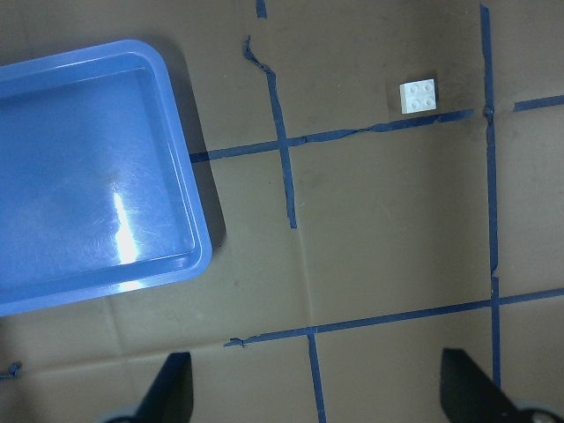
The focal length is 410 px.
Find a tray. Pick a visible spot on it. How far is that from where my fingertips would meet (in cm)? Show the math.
Where the fingertips would meet: at (314, 361), depth ≈ 16.0 cm
Tray: at (88, 176), depth ≈ 47.1 cm
Ahead = object depth − fingertip depth = 47.1 − 16.0 = 31.1 cm
Right of the fingertips ≈ -24.1 cm
Down from the fingertips ≈ -9.7 cm
Total distance = √(ahead² + right² + down²) = √(31.1² + (-24.1)² + (-9.7)²) = 40.5 cm
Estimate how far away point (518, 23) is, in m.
0.44
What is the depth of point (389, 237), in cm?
49.5
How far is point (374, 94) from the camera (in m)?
0.46
